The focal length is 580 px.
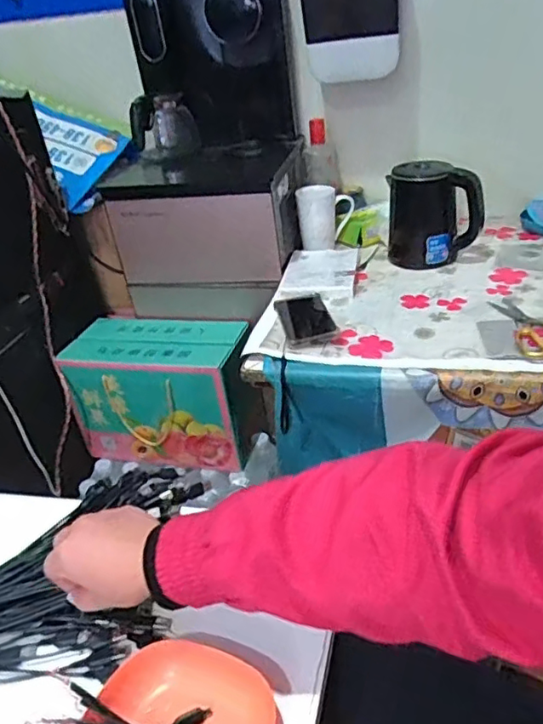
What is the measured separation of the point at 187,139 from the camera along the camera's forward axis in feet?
3.721

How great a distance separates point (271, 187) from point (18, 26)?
639 millimetres

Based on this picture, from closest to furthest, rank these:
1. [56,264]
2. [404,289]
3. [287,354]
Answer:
1. [287,354]
2. [404,289]
3. [56,264]

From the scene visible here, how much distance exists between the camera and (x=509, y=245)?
3.554 ft

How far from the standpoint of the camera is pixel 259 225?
3.305 feet

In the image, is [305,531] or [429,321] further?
[429,321]

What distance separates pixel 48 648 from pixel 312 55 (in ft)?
3.268

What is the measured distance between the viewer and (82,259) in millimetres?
1126

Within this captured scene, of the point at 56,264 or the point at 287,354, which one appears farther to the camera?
the point at 56,264

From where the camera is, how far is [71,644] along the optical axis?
0.526 metres

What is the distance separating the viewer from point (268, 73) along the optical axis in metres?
1.088

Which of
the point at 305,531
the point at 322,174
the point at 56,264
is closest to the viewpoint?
the point at 305,531

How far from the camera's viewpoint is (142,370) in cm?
101.7

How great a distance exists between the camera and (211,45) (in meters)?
1.062

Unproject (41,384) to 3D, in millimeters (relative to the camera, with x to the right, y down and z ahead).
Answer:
(-398, 38, 1043)

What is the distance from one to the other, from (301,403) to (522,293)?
406mm

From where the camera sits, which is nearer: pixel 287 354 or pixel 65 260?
pixel 287 354

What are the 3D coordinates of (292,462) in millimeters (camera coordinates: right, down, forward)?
(32, 150, 878)

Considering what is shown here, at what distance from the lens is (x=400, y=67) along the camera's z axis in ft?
3.463

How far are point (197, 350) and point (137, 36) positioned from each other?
1.920ft

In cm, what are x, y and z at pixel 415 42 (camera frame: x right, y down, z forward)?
(26.5, -58.5, 104.5)

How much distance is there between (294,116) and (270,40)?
14.1cm

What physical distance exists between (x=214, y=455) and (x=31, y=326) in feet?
1.290
